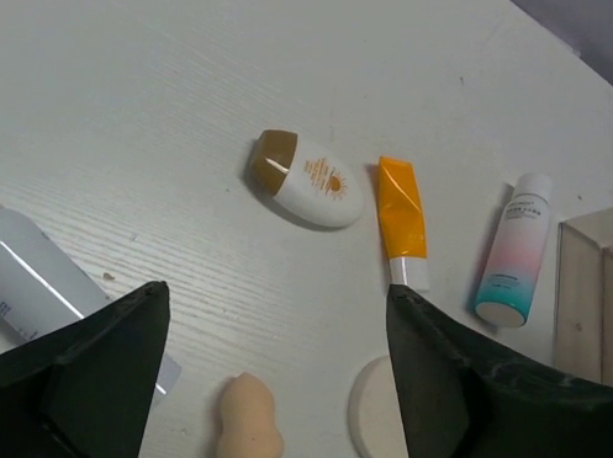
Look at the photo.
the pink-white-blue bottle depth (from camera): 40 centimeters
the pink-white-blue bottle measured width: 4 centimeters
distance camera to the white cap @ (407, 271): 38 centimeters
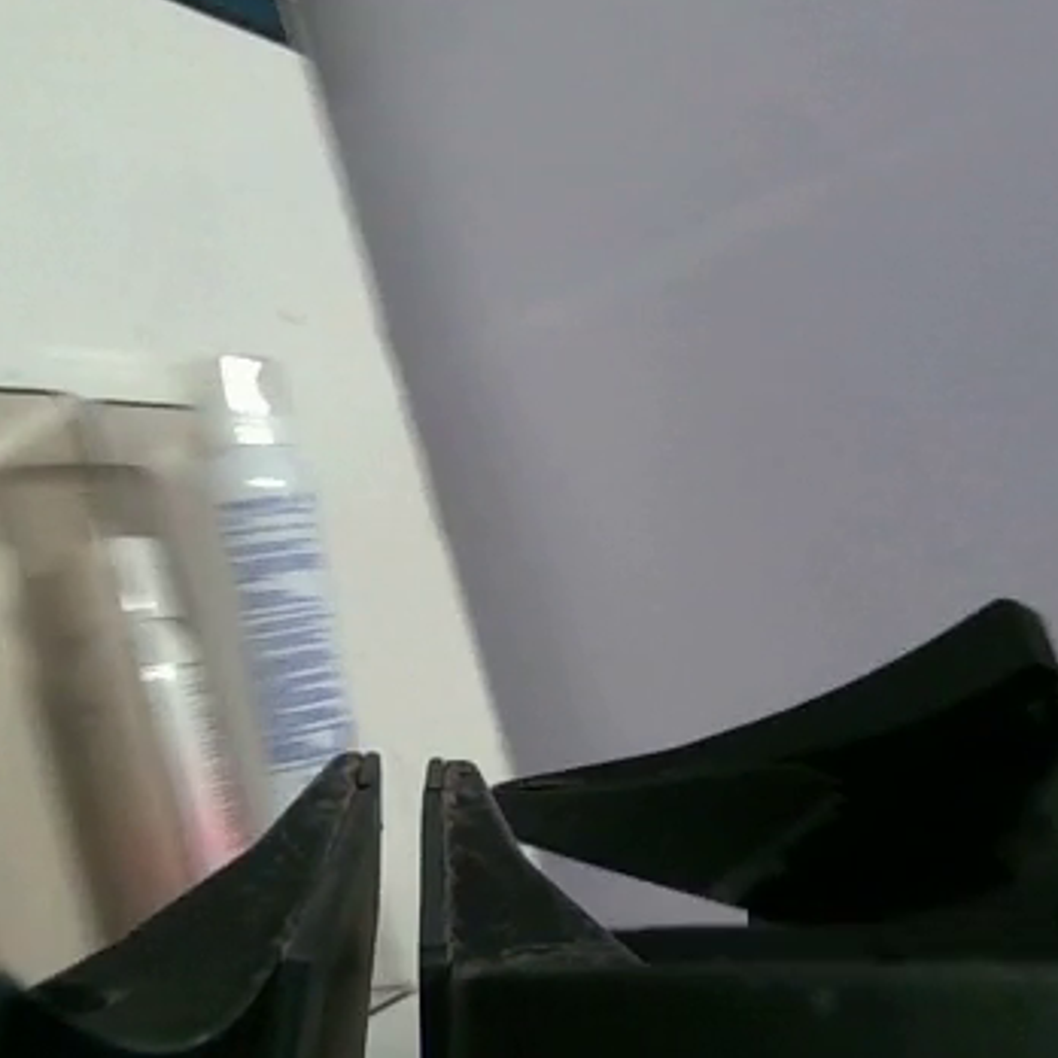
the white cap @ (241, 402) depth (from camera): 41 centimeters
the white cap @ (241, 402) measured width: 3 centimeters
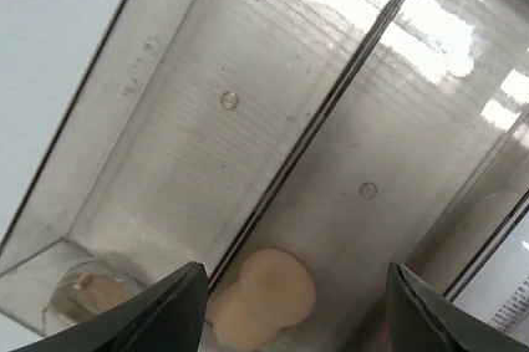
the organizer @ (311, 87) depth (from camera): 23 centimeters
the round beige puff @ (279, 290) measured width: 3 centimeters
